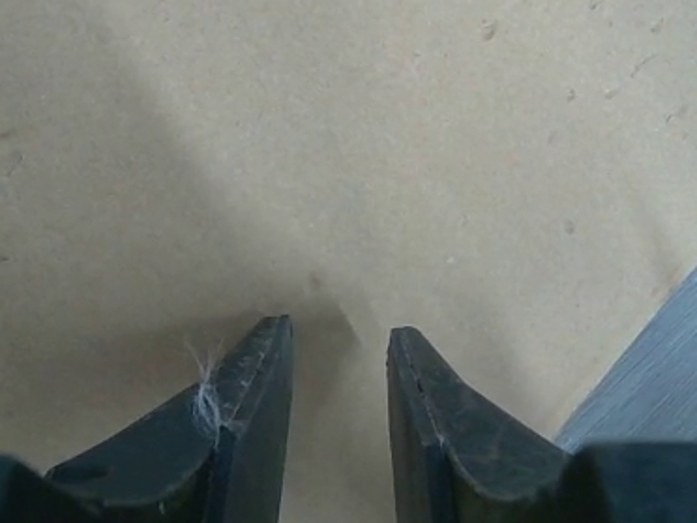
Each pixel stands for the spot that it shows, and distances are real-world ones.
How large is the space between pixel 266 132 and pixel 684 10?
164 mm

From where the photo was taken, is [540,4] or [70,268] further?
[540,4]

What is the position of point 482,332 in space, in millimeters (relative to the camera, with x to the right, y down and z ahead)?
(36, 19, 197)

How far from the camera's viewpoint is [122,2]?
13.9 cm

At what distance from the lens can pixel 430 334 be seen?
187 mm

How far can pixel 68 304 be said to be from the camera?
13.7 cm

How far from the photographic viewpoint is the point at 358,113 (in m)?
0.171

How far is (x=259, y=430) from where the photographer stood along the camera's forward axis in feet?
0.340

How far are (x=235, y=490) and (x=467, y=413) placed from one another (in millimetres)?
32

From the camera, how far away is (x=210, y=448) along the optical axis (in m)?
0.084

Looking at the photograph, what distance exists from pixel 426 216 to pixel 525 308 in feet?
0.147

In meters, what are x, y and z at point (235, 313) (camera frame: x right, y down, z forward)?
(-0.024, 0.011, 0.155)

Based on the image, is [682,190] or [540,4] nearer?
[540,4]

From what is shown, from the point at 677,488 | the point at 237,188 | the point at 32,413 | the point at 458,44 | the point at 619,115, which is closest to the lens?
the point at 677,488

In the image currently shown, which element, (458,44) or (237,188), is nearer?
(237,188)

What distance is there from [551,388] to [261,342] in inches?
4.55

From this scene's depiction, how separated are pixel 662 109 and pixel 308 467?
0.163m

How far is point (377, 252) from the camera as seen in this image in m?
0.176

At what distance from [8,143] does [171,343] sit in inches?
1.92

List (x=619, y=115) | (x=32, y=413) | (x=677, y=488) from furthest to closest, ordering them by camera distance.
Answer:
1. (x=619, y=115)
2. (x=32, y=413)
3. (x=677, y=488)

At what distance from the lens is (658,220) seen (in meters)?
0.240

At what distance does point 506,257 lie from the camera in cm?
20.1

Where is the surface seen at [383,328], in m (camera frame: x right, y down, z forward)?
(0.008, 0.016, 0.178)
